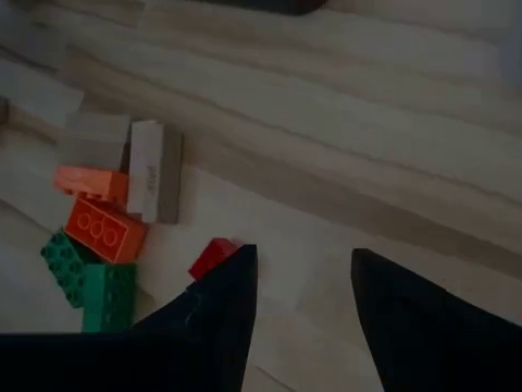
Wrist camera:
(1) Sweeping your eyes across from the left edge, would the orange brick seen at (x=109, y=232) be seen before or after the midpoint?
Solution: before
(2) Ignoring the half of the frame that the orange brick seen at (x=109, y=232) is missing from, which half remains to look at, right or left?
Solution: left
